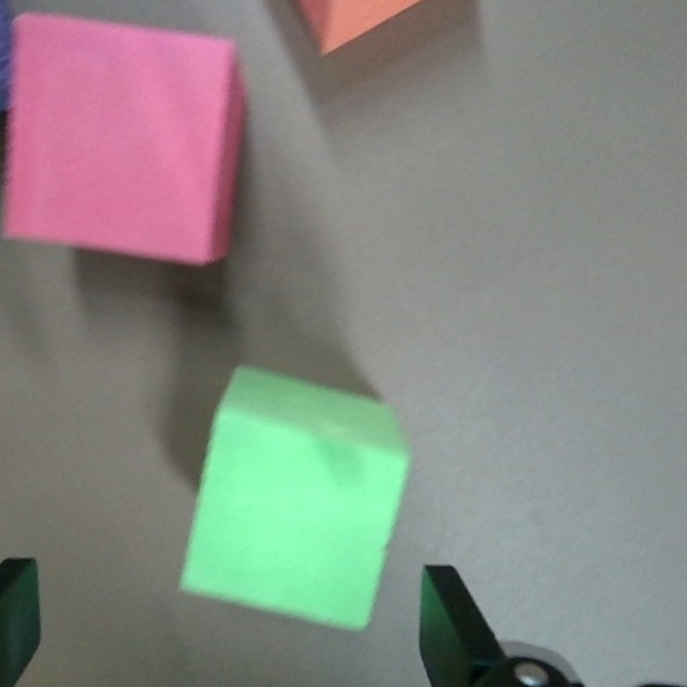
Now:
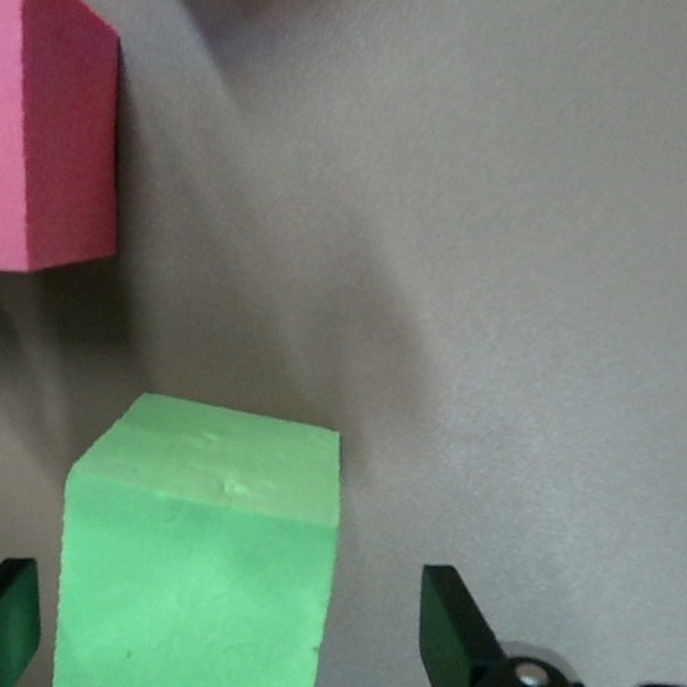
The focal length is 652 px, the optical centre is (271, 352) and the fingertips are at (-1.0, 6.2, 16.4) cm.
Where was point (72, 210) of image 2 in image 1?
[223, 221]
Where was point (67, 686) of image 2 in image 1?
[198, 571]
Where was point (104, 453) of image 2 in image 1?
[235, 401]
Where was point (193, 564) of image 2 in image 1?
[298, 483]
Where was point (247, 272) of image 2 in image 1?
[323, 278]
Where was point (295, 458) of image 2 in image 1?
[365, 416]
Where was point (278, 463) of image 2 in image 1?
[355, 418]
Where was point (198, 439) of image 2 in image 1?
[296, 398]
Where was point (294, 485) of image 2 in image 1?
[369, 433]
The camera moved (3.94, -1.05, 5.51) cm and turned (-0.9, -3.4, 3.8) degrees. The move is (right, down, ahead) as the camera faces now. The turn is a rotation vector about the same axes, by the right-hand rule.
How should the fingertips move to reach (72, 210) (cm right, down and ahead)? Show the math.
Same point in image 1: (223, 221)
Lens distortion: small
Without the rotation = (223, 221) rotated by (0.9, 3.4, -3.8) degrees = (253, 213)
Shift in x = 253 − 72 = 181 px
Pixels from centre = 253 − 271 = -18 px
Depth = (focal length × move right − pixels from centre × move ahead) / shift = (652 × 3.94 − (-18) × 5.51) / 181 = (2568.88 − (-99.18)) / 181 = 2668.06 / 181 = 14.7 cm
Right of the camera = (x − centre x) × depth / focal length = (72 − 271) × 14.7 / 652 = -4.5 cm
Down from the camera = (y − centre y) × depth / focal length = (210 − 352) × 14.7 / 652 = -3.2 cm
Offset = (right, down, depth) − fingertips = (-4.5, -3.2, 14.7) − (-1.0, 6.2, 16.4) = (-3.5, -9.4, -1.7) cm
If I closed now, would that point be between the fingertips? no
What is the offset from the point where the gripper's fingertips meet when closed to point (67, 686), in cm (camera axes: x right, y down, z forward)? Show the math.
Same point in image 1: (198, 571)
Lens distortion: small
Without the rotation = (198, 571) rotated by (0.9, 3.4, -3.8) degrees = (251, 562)
Shift in x = 251 − 67 = 184 px
Pixels from centre = 251 − 271 = -20 px
Depth = (focal length × move right − pixels from centre × move ahead) / shift = (652 × 3.94 − (-20) × 5.51) / 184 = (2568.88 − (-110.2)) / 184 = 2679.08 / 184 = 14.6 cm
Right of the camera = (x − centre x) × depth / focal length = (67 − 271) × 14.6 / 652 = -4.6 cm
Down from the camera = (y − centre y) × depth / focal length = (686 − 352) × 14.6 / 652 = 7.5 cm
Offset = (right, down, depth) − fingertips = (-4.6, 7.5, 14.6) − (-1.0, 6.2, 16.4) = (-3.6, 1.3, -1.8) cm
If I closed now, would that point be between the fingertips? maybe
